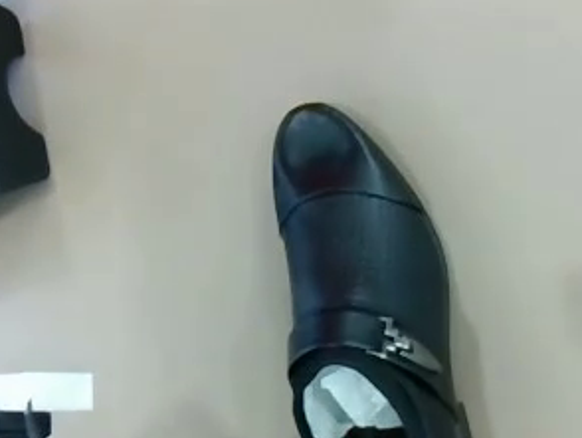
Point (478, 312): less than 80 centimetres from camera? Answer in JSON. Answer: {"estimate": true}
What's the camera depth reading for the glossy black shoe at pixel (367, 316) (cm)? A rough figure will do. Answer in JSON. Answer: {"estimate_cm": 37}
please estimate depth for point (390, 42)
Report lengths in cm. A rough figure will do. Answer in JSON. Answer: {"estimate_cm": 44}
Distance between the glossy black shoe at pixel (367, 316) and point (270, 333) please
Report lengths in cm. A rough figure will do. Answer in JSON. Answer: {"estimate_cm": 13}
